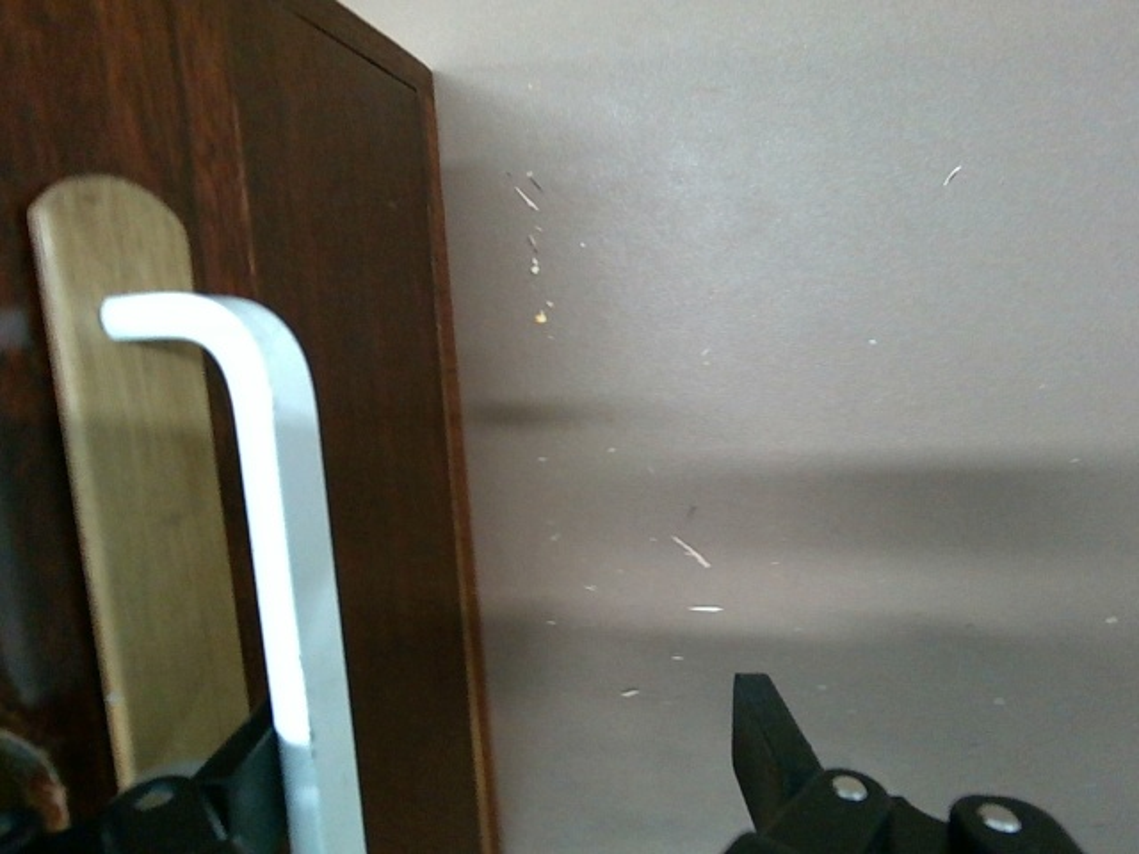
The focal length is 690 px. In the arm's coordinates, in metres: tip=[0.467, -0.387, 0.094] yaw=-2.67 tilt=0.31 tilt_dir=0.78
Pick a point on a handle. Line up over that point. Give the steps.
Handle: at (258, 356)
Where the gripper would land: (627, 551)
Offset right in the image ≈ -0.032 m
Offset up in the image ≈ 0.084 m
Image right, in the arm's axes = (cos(yaw), sin(yaw)) = (cos(-2.67), sin(-2.67)) = (-0.891, -0.454)
Image up, in the arm's axes = (-sin(yaw), cos(yaw)) = (0.454, -0.891)
Move = offset right × image right + offset up × image up = -0.032 × (-0.891, -0.454) + 0.084 × (0.454, -0.891) = (0.067, -0.060) m
Goal = tip + move = (0.467, -0.387) + (0.067, -0.060) = (0.534, -0.447) m
Length of the move = √(0.067² + (-0.060)²) = 0.090 m
Lined up before the move (within 0.02 m)? 0.090 ≥ 0.02, so no
